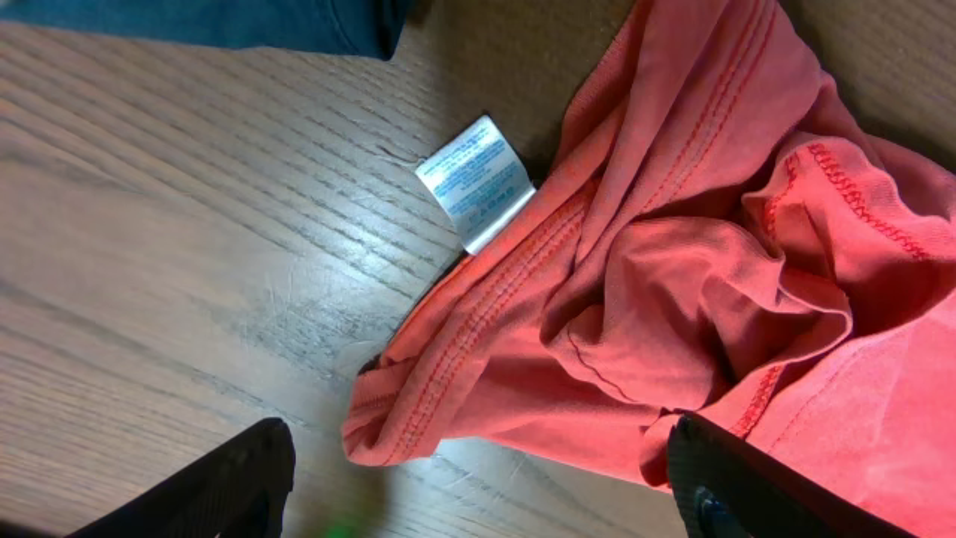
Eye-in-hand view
**Question:** Camera-wise, the dark blue garment or the pale garment label, which is closer?
**Answer:** The dark blue garment.

**Question:** Could you tell me the width of the pale garment label? A rough figure will do.
**Answer:** 3 cm.

